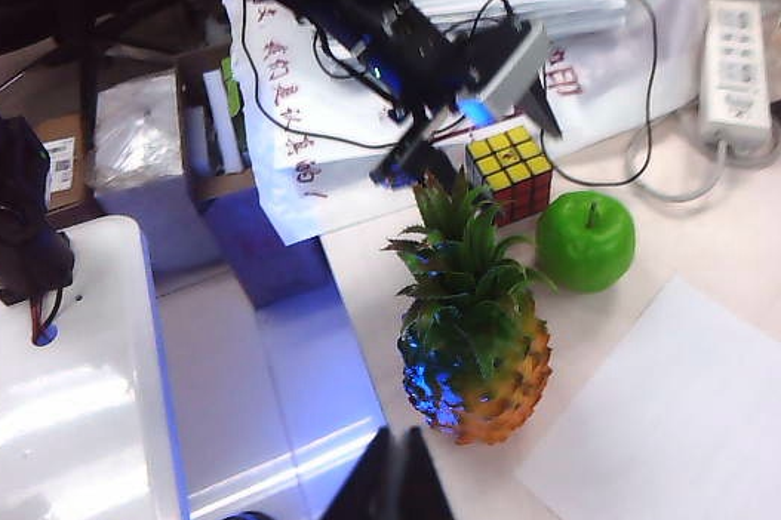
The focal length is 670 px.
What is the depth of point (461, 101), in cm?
41.4
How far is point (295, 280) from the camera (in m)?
1.36
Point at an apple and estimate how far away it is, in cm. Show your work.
Location: (586, 228)
Opposite edges: (586, 191), (586, 291)
Apparent size = 291 - 191 = 100 px
Actual size ≈ 7.8 cm
Distance from the camera = focal length × actual size / apparent size = 670 × 7.8 / 100 = 52.3 cm
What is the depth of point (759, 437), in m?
0.48
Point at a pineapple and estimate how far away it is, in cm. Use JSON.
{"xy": [473, 340], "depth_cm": 36.6}
